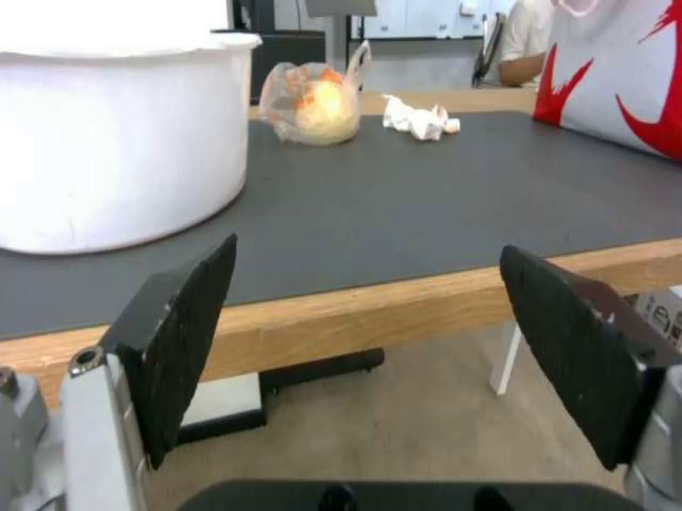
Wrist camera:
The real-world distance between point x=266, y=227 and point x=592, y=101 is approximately 0.459m.
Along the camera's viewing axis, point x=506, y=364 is 1.198m out.
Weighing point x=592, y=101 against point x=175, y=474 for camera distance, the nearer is point x=592, y=101.
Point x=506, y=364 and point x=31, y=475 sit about 1.322m from each other.
